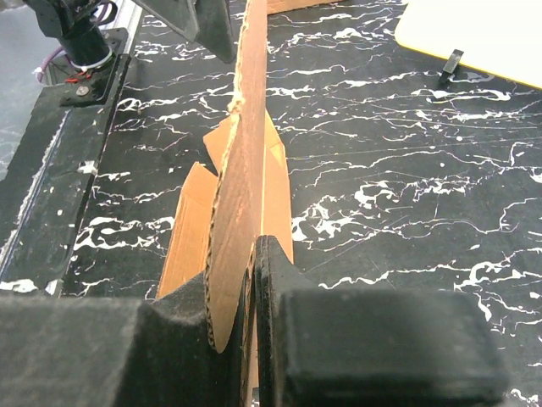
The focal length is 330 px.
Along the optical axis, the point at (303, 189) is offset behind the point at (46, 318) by 0.339 m.
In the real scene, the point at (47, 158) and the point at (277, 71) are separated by 0.337 m, point to point.
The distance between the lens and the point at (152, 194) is 0.387 m.
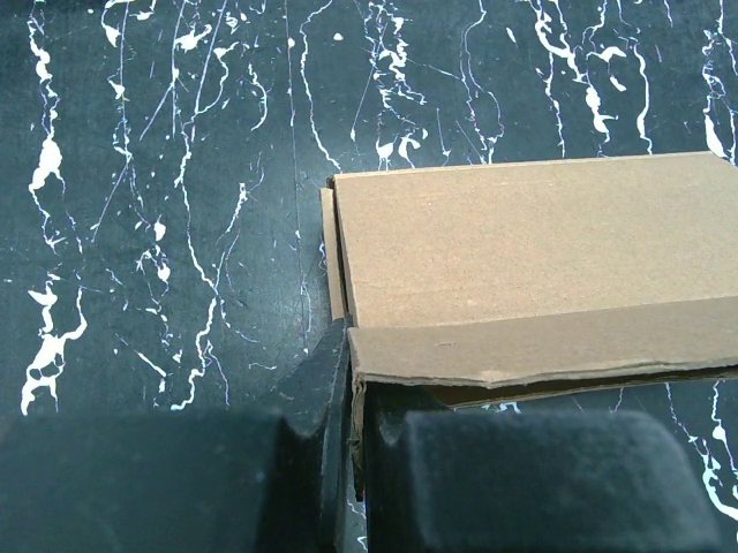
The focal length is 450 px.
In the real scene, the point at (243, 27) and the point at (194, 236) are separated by 0.124 m, point to point.
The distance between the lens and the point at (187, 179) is 0.233 m.
